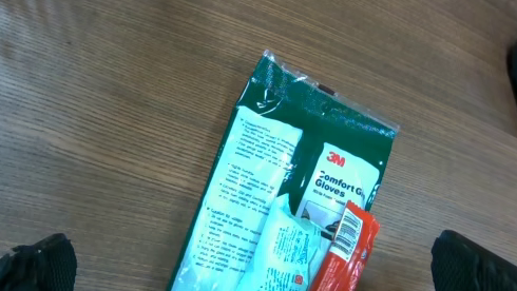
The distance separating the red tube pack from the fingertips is 15 cm.
